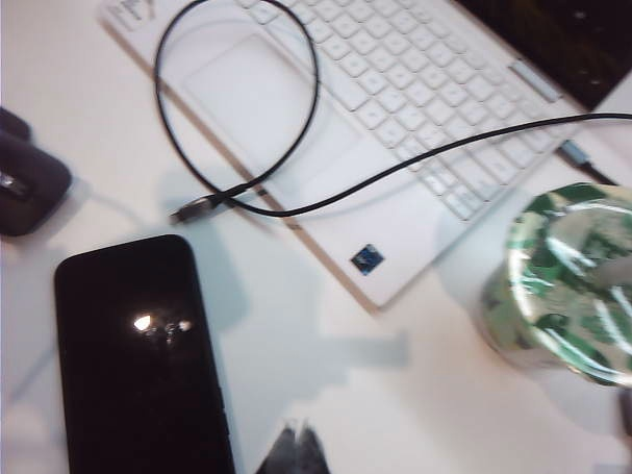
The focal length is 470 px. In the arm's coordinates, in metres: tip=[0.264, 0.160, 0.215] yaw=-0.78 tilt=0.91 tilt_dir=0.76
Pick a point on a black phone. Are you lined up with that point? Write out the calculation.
Black phone: pixel (147, 422)
Going straight down, the gripper lands at: (309, 428)
Error right in the picture: about -0.086 m
Error up in the picture: about 0.001 m
Picture right, in the arm's axes = (cos(yaw), sin(yaw)) = (cos(-0.78), sin(-0.78)) = (0.711, -0.703)
Picture up, in the arm's axes = (-sin(yaw), cos(yaw)) = (0.703, 0.711)
Move = error right * picture right + error up * picture up = -0.086 * (0.711, -0.703) + 0.001 * (0.703, 0.711) = (-0.060, 0.061) m
New position = tip + move = (0.264, 0.160) + (-0.060, 0.061) = (0.204, 0.221) m
Length of the move = sqrt((-0.060)^2 + 0.061^2) = 0.086 m
Lined up (within 0.02 m)? 0.086 >= 0.02, so no
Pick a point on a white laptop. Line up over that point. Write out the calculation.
White laptop: pixel (418, 77)
Going straight down, the gripper lands at: (309, 428)
Error right in the picture: about 0.067 m
Error up in the picture: about 0.238 m
Picture right, in the arm's axes = (cos(yaw), sin(yaw)) = (cos(-0.78), sin(-0.78)) = (0.711, -0.703)
Picture up, in the arm's axes = (-sin(yaw), cos(yaw)) = (0.703, 0.711)
Move = error right * picture right + error up * picture up = 0.067 * (0.711, -0.703) + 0.238 * (0.703, 0.711) = (0.215, 0.122) m
New position = tip + move = (0.264, 0.160) + (0.215, 0.122) = (0.479, 0.282) m
Length of the move = sqrt(0.215^2 + 0.122^2) = 0.247 m
Lined up before the move (within 0.02 m)? 0.247 >= 0.02, so no
